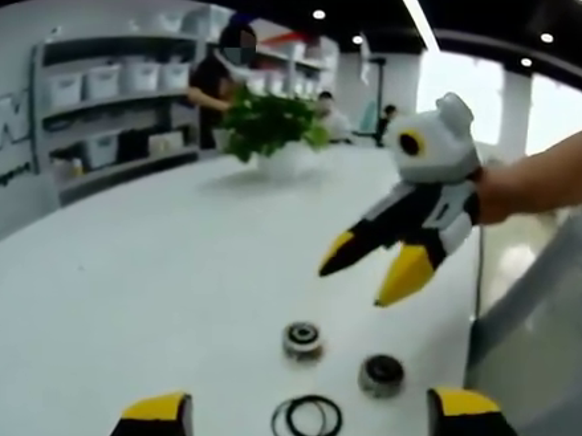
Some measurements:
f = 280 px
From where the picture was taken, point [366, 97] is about 4.846 m away.
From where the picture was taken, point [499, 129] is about 3.887 m away.
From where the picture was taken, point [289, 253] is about 0.449 m away.
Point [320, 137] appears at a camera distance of 0.830 m.
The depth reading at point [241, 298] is 0.340 m.
